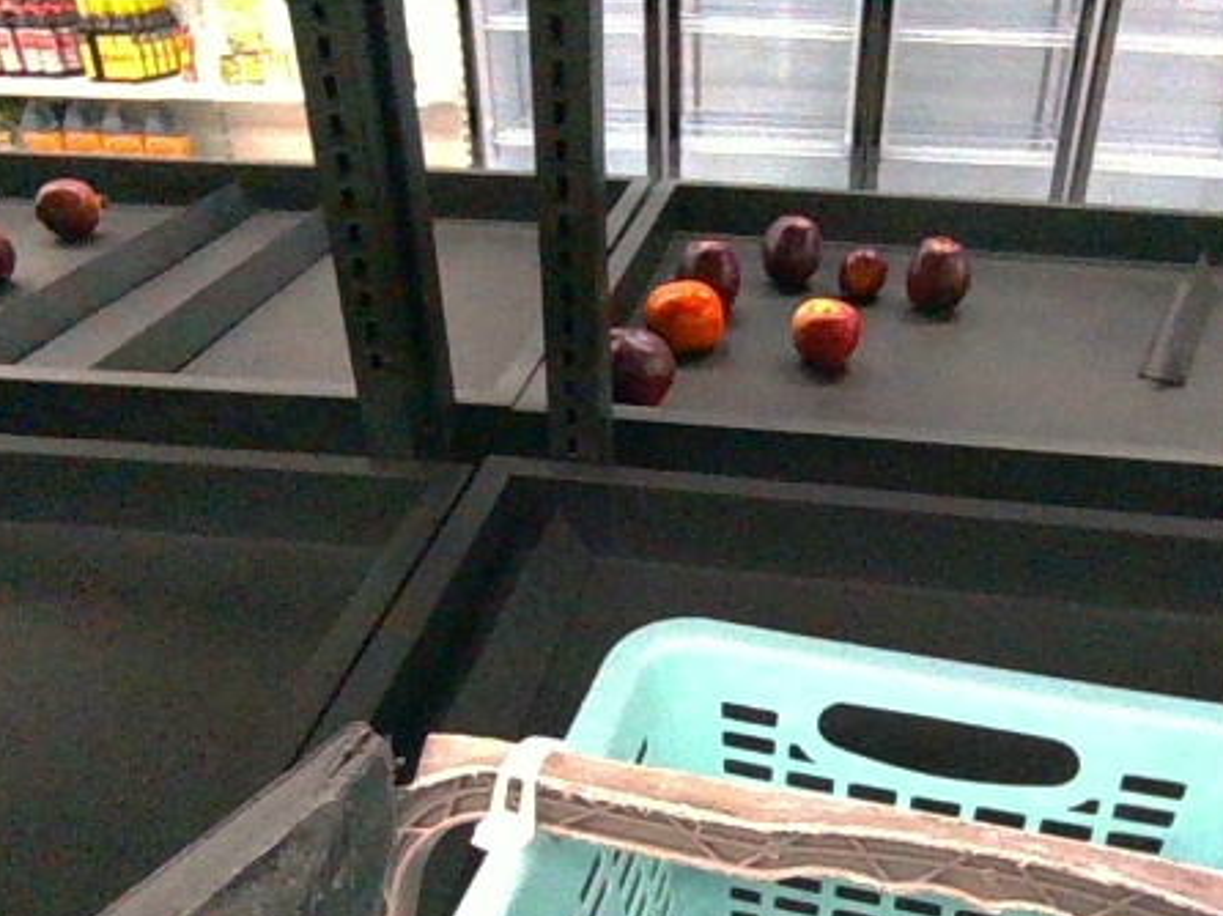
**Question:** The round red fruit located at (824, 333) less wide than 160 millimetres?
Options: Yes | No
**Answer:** Yes

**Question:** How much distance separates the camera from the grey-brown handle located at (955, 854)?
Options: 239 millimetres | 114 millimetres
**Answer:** 239 millimetres

